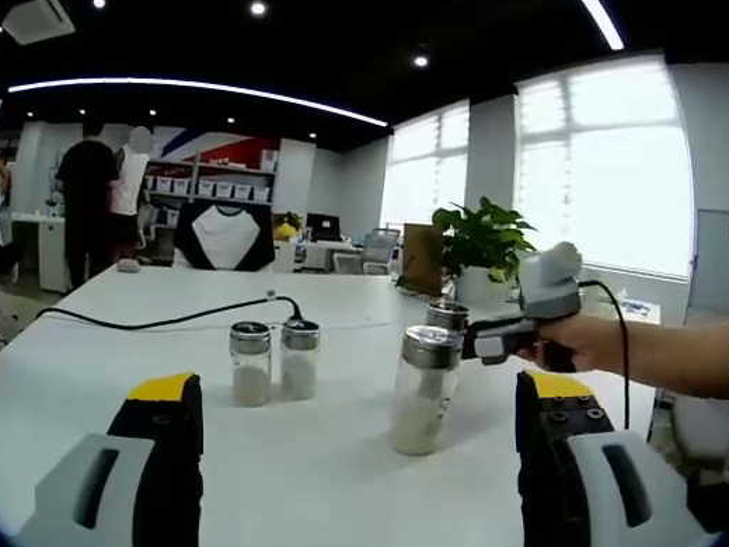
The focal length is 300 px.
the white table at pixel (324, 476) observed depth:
20.2 centimetres
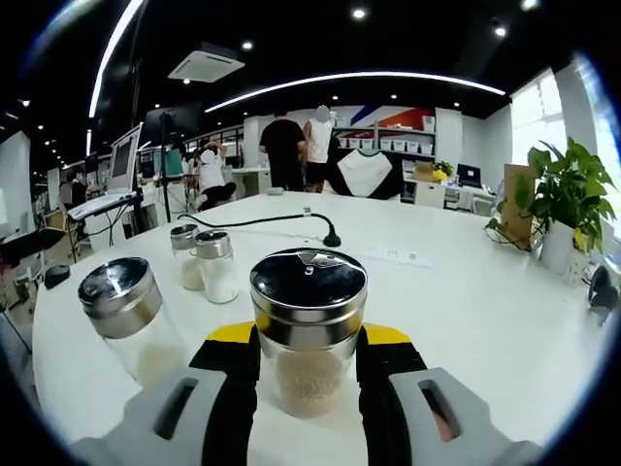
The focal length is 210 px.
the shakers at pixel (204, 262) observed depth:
21.2 centimetres
